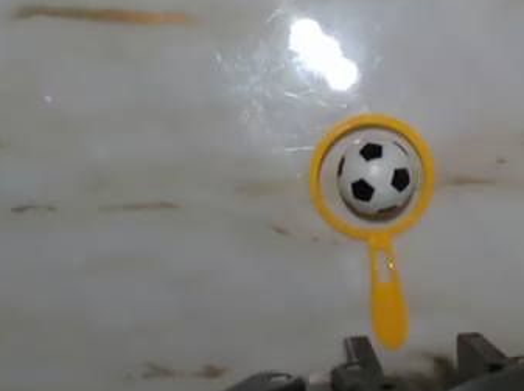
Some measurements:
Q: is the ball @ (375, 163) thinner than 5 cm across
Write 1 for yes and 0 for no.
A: 1
